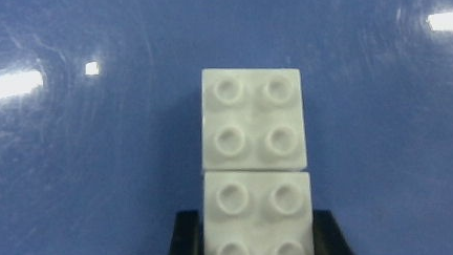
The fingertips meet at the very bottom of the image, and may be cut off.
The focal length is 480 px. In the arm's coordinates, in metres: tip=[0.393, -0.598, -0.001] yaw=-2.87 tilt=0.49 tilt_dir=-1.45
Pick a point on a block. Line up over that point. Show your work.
Block: at (259, 240)
Spot straight below the gripper: (255, 244)
Offset right in the image ~ -0.002 m
Offset up in the image ~ 0.001 m
Image right, in the arm's axes = (cos(yaw), sin(yaw)) = (cos(-2.87), sin(-2.87)) = (-0.963, -0.268)
Image up, in the arm's axes = (-sin(yaw), cos(yaw)) = (0.268, -0.963)
Move = offset right * image right + offset up * image up = -0.002 * (-0.963, -0.268) + 0.001 * (0.268, -0.963) = (0.002, 0.000) m
Goal = tip + move = (0.393, -0.598) + (0.002, 0.000) = (0.395, -0.598) m
Distance to move = sqrt(0.002**2 + 0.000**2) = 0.002 m
Already lined up (within 0.02 m)? 0.002 < 0.02, so yes
